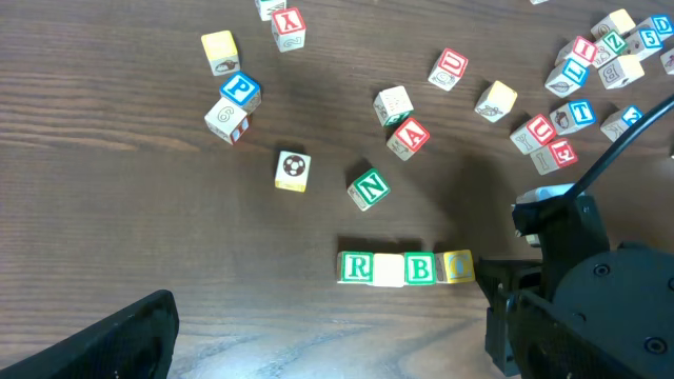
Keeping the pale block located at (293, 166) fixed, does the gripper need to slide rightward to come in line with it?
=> Nope
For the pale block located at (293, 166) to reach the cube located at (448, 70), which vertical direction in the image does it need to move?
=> Up
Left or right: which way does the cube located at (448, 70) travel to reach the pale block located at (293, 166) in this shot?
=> Left
